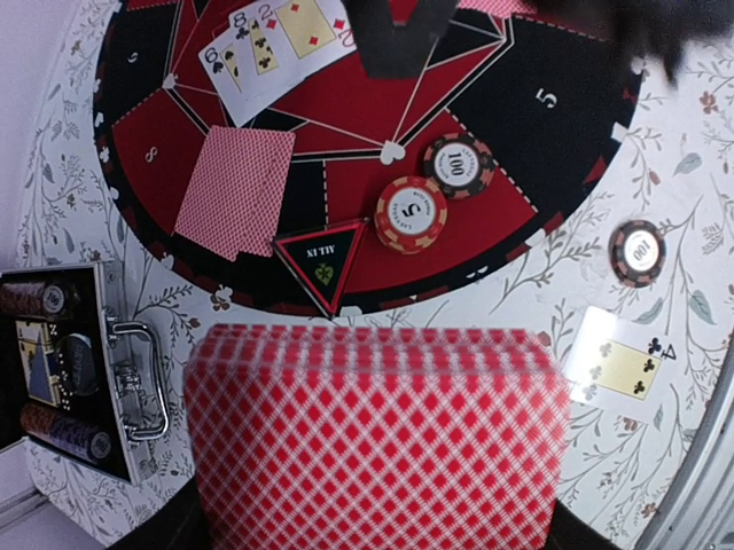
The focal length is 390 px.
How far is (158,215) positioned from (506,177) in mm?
260

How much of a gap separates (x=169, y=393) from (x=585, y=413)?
1.062 ft

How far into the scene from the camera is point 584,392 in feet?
0.733

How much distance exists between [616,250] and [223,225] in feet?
0.878

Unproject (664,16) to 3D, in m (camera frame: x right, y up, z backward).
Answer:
(0.226, 0.191, -0.190)

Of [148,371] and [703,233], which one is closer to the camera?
[703,233]

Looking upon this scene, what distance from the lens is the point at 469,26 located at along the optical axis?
0.225 metres

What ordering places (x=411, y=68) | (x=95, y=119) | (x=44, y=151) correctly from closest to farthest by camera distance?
(x=411, y=68)
(x=95, y=119)
(x=44, y=151)

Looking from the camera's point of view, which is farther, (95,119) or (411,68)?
(95,119)

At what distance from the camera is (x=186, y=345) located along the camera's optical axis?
0.939ft

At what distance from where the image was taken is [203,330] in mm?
281

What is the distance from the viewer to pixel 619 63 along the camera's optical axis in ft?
0.667

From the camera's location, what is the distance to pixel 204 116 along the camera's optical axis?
0.270 m

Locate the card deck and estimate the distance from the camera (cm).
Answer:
(379, 435), 5.4 cm

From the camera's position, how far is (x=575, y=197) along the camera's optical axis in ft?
0.715

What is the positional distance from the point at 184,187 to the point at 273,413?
268mm

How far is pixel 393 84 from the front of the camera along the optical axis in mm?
238

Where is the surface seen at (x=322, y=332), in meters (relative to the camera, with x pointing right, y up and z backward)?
(-0.007, -0.011, -0.066)
